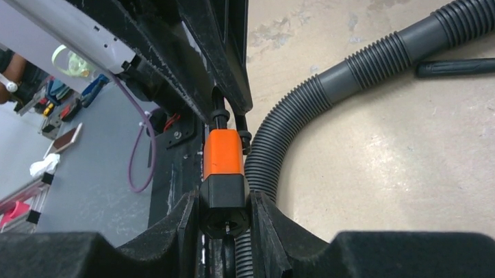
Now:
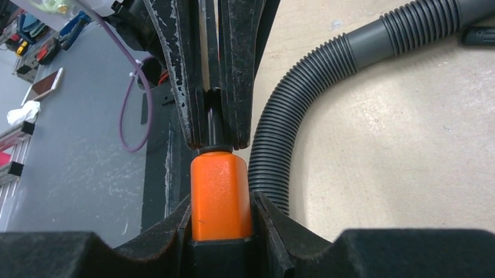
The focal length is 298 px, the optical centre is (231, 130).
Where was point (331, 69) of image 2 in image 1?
[307, 105]
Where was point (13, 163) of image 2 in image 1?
[31, 211]
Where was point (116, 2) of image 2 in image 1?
[125, 62]
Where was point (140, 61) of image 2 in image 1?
[148, 113]
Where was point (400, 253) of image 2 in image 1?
on the gripper
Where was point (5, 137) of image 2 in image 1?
[26, 188]
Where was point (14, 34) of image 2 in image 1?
[43, 98]
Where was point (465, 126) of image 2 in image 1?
[425, 145]
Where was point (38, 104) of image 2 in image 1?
[58, 156]
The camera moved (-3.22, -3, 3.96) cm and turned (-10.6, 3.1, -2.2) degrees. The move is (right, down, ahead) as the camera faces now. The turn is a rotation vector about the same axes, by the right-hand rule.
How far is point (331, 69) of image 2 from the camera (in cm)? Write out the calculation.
In image 1: (307, 105)
Lens distortion: small
With the camera's turn undone = (307, 105) rotated by (10.6, -3.1, 2.2) degrees = (294, 51)
Disparity in x = 294 - 331 = -37 px
Pixels from centre = 294 - 231 = 63 px
Depth = (focal length * move right - pixels from centre * move ahead) / disparity = (298 * (-3.22) - 63 * 3.96) / (-37) = (-959.56 - 249.48) / (-37) = -1209.04 / (-37) = 32.7 cm
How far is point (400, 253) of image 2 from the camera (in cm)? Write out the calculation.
In image 1: it moves with the camera, so can't triangulate
Depth ~ 3.2 cm
